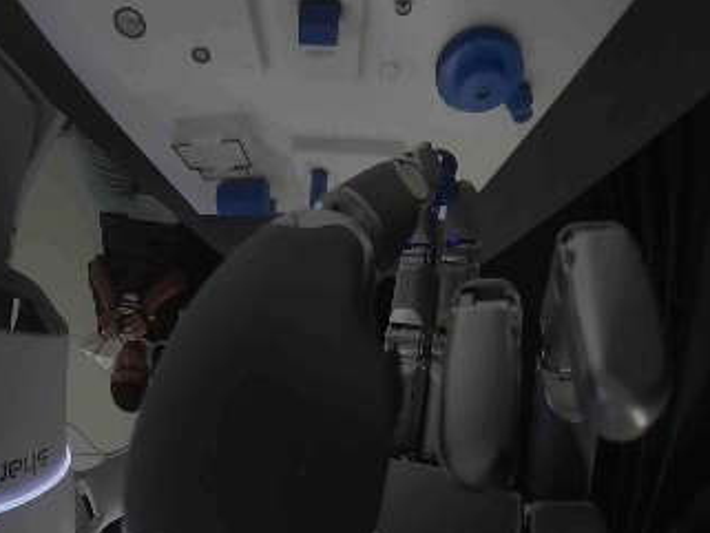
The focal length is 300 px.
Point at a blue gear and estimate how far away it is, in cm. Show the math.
Pixel: (481, 69)
Edges: (479, 27), (479, 111)
Size in pixels = 111 - 27 = 84 px
Real size ≈ 4.9 cm
Depth = focal length * real size / size in pixels = 300 * 4.9 / 84 = 17.5 cm
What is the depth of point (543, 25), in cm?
14.4
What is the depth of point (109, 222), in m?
0.978
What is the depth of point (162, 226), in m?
1.096
